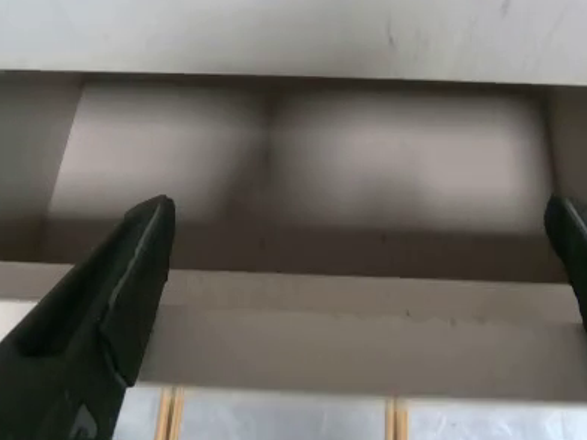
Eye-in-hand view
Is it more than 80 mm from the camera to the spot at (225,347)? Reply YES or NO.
YES.
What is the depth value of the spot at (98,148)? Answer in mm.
348
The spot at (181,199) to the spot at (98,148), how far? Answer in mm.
73
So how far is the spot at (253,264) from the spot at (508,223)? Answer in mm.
163
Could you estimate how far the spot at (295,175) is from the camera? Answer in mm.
326
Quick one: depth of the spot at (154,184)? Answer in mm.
335
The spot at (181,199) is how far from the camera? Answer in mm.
329
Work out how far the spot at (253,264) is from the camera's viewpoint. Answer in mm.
310
